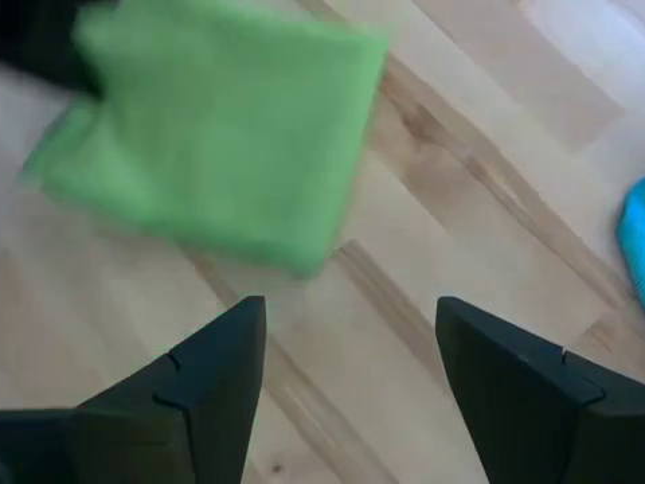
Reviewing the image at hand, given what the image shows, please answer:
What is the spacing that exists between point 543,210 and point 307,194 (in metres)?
0.142

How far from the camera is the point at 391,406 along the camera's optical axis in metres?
0.250

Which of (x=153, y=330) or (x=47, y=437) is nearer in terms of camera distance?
(x=47, y=437)

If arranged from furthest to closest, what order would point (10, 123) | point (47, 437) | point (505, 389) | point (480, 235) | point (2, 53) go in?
point (10, 123)
point (480, 235)
point (2, 53)
point (505, 389)
point (47, 437)

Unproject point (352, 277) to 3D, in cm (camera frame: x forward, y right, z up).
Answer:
(26.3, 1.8, -2.1)

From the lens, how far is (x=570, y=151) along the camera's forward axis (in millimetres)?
264

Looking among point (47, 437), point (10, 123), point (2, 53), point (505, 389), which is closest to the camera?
point (47, 437)

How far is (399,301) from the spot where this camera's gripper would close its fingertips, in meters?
0.154

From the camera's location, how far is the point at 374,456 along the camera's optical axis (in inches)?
9.72

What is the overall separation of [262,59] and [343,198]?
0.329ft

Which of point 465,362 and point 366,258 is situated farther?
point 366,258

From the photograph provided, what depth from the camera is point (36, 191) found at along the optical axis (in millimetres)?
286

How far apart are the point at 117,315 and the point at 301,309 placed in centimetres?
11.5

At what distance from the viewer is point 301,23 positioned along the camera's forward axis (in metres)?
0.281

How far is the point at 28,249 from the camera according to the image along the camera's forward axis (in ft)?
0.920

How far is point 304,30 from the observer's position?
272mm

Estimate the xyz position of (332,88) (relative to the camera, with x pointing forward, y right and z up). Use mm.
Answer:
(267, 6, 94)

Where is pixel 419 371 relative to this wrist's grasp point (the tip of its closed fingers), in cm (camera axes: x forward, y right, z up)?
(14.3, 4.6, -5.6)

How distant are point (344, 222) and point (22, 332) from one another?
0.703ft

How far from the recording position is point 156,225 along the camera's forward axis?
0.882ft

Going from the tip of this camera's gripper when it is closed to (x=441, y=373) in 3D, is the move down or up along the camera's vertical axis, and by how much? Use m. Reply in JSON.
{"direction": "down", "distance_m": 0.057}

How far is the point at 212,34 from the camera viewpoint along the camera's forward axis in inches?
10.73

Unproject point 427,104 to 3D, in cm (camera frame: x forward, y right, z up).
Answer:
(27.5, 6.7, 8.7)

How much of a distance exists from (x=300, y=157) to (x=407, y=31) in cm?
11.2

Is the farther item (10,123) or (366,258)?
(10,123)

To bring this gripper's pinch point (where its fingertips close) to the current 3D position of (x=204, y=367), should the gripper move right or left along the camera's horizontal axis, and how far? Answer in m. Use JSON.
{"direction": "left", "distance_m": 0.029}

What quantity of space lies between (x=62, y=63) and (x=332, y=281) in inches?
7.29
